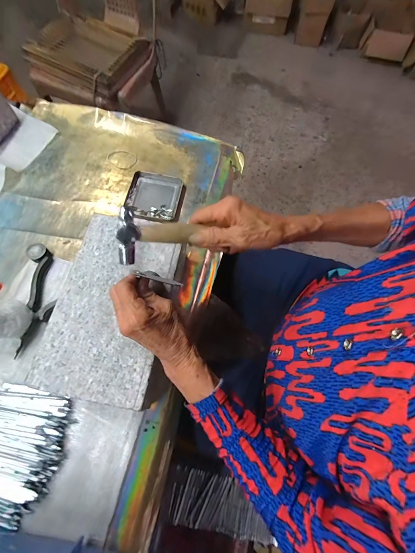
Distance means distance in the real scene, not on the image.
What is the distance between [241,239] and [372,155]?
1.43m

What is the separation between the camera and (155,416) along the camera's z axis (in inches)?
14.43

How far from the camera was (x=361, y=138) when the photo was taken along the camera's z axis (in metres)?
1.31

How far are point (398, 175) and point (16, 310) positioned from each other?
1650mm

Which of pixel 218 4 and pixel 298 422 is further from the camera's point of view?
pixel 218 4

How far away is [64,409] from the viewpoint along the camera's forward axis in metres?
0.35

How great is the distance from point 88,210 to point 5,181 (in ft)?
0.59

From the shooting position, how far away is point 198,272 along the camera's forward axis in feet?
1.47

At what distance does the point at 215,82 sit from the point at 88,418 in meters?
1.85

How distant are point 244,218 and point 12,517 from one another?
44.6 cm

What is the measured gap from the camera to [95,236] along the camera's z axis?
37.2 centimetres

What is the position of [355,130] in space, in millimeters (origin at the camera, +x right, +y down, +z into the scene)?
(762, -754, 1325)

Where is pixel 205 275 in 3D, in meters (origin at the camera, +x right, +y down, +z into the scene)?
(-0.003, -0.001, 0.464)

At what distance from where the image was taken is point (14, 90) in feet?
3.94

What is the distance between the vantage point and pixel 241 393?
44.5cm

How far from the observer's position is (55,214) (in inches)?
18.68

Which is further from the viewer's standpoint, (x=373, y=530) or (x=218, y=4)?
(x=218, y=4)

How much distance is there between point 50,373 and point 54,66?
3.532ft

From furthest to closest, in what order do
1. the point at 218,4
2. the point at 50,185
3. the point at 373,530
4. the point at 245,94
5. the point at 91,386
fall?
1. the point at 218,4
2. the point at 245,94
3. the point at 50,185
4. the point at 91,386
5. the point at 373,530

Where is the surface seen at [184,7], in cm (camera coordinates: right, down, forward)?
(-17.5, -206.7, 198.0)

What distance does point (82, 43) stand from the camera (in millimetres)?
1040

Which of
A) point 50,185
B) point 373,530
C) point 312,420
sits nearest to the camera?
point 373,530

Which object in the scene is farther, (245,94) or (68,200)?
(245,94)
